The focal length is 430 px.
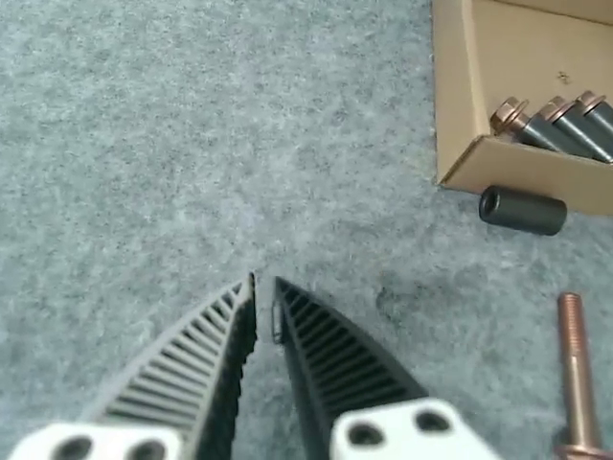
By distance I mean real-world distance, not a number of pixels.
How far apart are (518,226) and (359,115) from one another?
9.2cm

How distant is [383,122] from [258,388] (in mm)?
141

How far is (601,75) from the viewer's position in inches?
9.72

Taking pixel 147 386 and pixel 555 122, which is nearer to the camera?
pixel 147 386

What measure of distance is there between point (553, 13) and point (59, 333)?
31.7cm

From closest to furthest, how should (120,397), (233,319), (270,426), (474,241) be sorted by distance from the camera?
(120,397)
(233,319)
(270,426)
(474,241)

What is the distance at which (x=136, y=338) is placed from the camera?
6.27 inches

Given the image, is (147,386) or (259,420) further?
(259,420)

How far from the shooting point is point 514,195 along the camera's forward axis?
0.634ft

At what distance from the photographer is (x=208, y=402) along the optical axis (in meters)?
0.081

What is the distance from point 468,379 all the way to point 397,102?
13.9cm

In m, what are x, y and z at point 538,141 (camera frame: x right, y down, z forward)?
(0.114, -0.044, 0.211)

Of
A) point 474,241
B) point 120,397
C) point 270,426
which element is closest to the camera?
point 120,397

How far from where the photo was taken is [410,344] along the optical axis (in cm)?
17.0

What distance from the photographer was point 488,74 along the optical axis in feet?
0.778

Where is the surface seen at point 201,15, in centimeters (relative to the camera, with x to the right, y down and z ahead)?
(-5.7, -12.0, 24.0)

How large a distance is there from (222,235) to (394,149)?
0.094m

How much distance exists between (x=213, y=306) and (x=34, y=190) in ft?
0.395

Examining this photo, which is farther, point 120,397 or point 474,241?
point 474,241

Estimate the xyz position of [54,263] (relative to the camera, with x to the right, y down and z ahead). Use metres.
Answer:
(-0.097, 0.012, 0.168)

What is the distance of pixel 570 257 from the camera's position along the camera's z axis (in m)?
0.196

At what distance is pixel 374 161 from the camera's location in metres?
0.208

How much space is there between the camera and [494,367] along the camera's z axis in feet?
0.555
